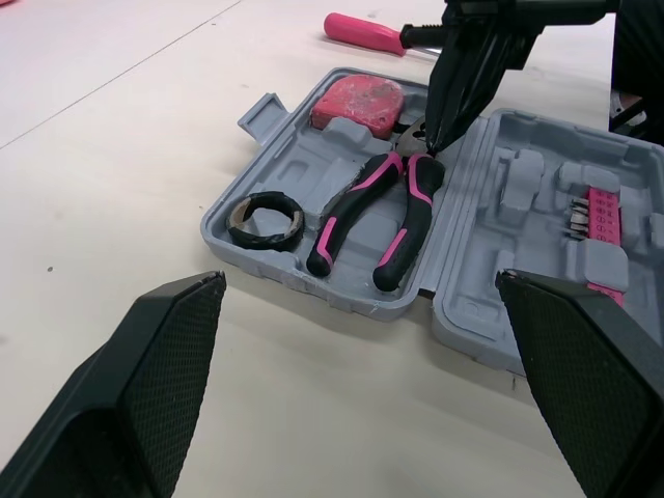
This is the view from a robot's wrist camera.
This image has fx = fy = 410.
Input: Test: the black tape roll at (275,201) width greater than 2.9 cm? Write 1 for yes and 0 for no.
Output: 1
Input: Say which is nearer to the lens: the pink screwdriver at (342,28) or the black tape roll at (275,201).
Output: The black tape roll
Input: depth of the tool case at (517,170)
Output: 25 cm
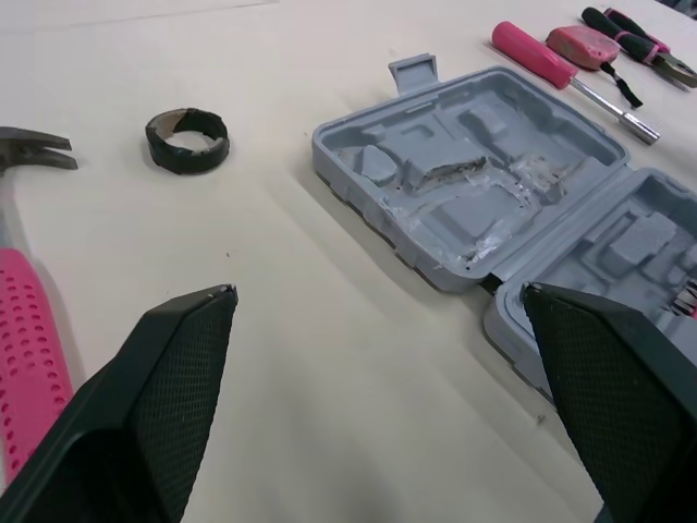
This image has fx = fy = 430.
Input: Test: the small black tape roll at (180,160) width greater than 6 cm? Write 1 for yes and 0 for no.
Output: 0
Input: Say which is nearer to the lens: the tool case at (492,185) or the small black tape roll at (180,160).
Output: The small black tape roll
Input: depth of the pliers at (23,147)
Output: 20 cm
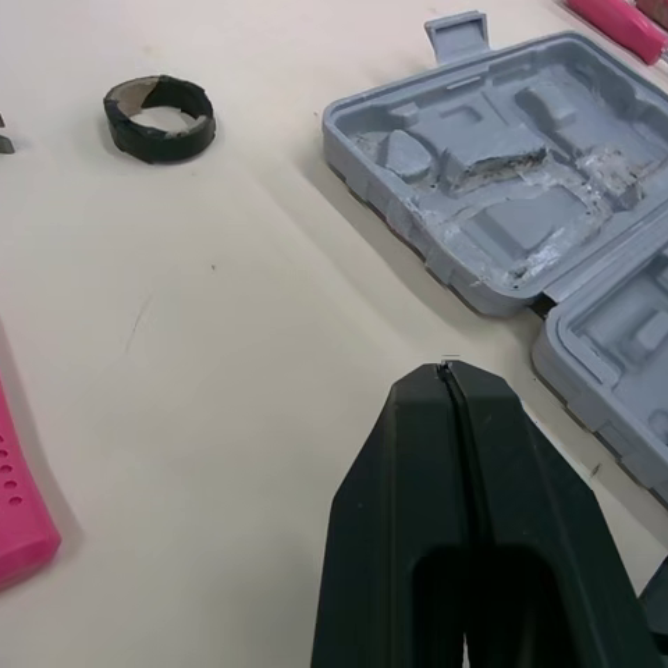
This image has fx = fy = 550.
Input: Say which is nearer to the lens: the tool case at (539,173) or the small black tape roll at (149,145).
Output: The small black tape roll
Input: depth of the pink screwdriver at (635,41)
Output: 38 cm
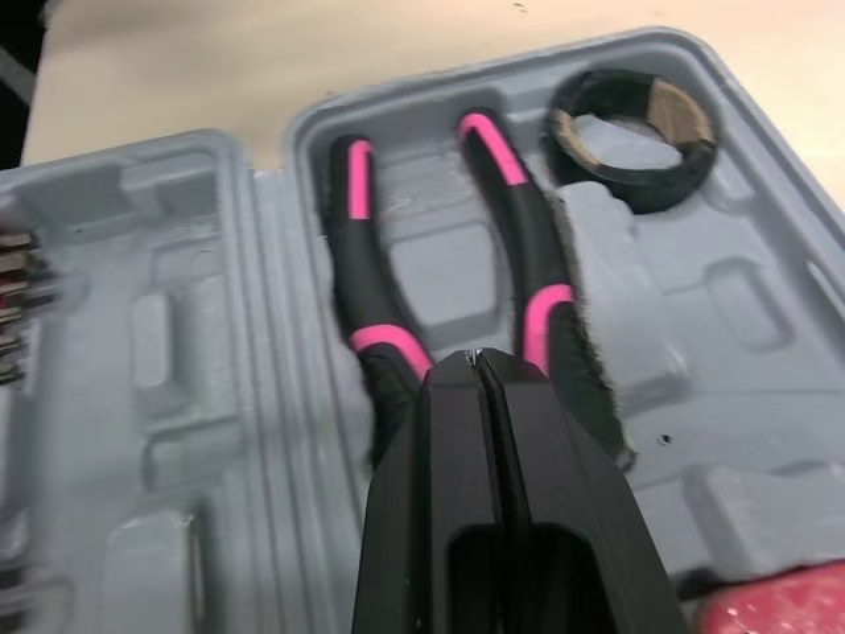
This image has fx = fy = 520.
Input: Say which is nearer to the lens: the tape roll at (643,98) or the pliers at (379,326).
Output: The pliers
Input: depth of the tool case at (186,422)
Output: 12 cm
